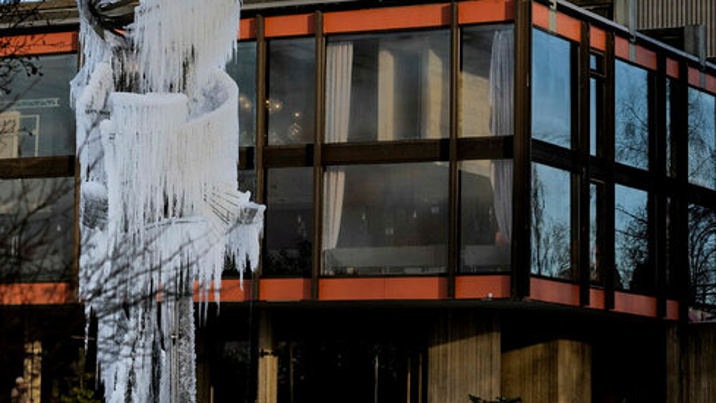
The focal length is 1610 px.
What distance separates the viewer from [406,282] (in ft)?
126

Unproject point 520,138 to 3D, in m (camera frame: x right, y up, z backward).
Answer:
(3.84, 1.50, -38.37)

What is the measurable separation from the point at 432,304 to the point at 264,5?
849cm

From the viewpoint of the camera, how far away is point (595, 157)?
41112 millimetres

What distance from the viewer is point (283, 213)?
39321 millimetres

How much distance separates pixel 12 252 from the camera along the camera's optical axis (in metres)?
7.65

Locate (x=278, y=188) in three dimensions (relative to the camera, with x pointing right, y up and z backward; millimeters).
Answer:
(-1945, 324, -39489)

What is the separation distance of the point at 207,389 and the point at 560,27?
1275cm

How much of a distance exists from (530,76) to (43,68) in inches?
512

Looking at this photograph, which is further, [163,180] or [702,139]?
[702,139]

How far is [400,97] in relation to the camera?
1557 inches

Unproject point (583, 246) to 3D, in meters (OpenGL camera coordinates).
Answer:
(5.52, -1.11, -39.87)

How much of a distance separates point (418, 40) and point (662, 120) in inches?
312

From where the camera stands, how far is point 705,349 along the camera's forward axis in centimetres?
4132

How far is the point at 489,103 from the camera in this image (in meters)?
39.0

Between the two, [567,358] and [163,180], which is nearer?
[163,180]

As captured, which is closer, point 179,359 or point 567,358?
point 179,359

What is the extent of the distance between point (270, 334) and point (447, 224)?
5.55 m

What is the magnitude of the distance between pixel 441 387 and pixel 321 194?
18.1ft

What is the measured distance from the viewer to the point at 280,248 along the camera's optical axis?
39209 mm

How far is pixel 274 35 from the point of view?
131 ft
